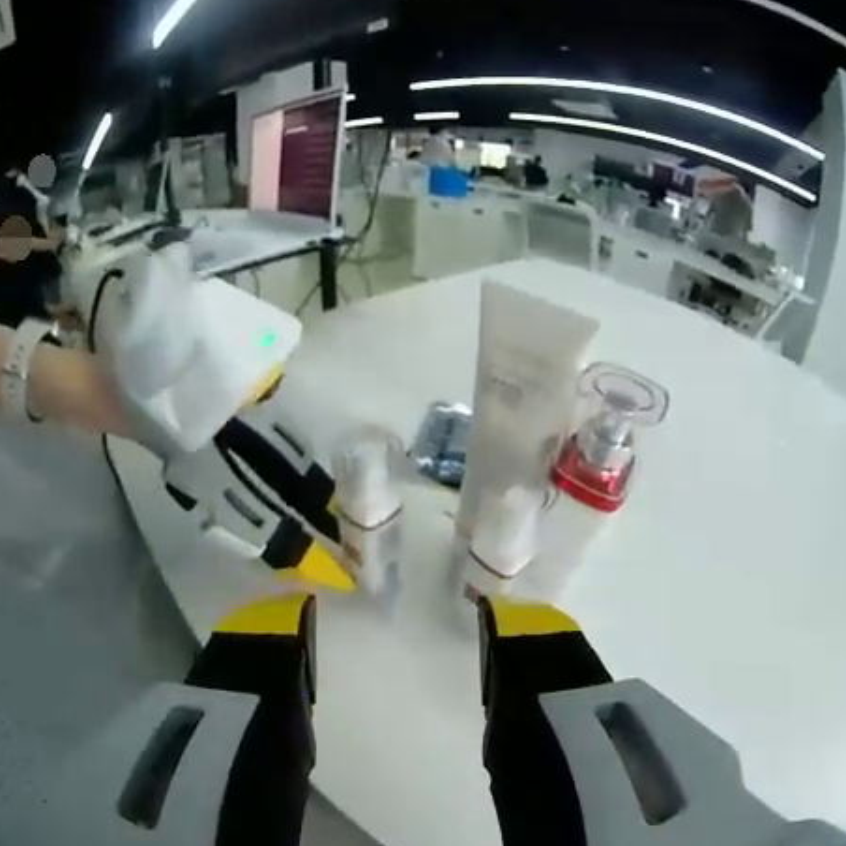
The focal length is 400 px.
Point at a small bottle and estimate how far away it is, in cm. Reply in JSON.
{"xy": [371, 463], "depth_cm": 17.4}
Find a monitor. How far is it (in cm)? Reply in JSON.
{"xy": [296, 148], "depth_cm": 54.0}
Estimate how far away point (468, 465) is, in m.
0.22
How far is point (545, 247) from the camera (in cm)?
180.9
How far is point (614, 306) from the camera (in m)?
0.75
